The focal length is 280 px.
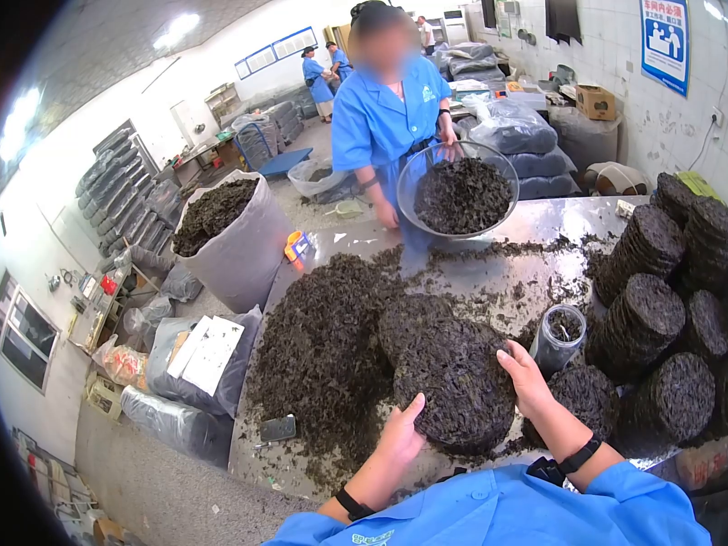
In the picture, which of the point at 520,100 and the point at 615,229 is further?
the point at 520,100

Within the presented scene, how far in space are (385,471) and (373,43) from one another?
109.8cm

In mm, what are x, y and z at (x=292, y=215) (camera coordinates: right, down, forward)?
(-762, -602, 2844)

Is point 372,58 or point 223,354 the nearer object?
point 372,58

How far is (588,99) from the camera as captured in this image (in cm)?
119.1

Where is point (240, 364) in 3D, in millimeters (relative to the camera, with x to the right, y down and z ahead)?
(-501, 354, 993)

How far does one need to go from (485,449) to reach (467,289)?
0.568 meters

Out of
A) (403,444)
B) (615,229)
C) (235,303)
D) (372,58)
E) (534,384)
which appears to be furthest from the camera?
(235,303)

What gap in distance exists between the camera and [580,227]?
0.889 metres

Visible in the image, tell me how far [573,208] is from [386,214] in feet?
2.780

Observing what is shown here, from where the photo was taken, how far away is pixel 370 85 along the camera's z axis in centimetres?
82.6

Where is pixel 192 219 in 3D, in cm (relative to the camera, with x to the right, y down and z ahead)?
(-84.5, -25.5, 115.7)

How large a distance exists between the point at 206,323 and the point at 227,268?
0.852 feet

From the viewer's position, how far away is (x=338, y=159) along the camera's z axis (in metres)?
0.980

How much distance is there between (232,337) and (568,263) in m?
1.289

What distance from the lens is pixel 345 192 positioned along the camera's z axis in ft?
8.646

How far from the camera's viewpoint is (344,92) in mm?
843

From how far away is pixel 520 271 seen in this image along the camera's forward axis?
868 millimetres

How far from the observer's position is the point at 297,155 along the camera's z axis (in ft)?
12.097

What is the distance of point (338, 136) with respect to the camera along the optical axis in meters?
0.936

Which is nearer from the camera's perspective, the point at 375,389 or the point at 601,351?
the point at 601,351

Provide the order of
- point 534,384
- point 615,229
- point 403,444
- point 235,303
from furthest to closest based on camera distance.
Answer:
1. point 235,303
2. point 615,229
3. point 403,444
4. point 534,384

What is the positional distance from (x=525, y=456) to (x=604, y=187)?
1.573 metres
